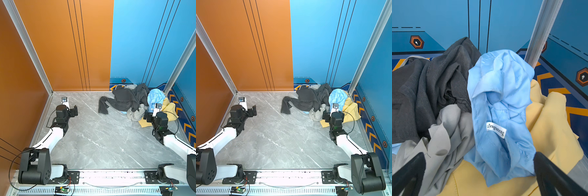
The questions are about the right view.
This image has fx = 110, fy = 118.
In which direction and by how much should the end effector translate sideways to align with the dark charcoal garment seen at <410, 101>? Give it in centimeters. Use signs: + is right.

-10.2

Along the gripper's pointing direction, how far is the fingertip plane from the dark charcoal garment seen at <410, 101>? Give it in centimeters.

8.4

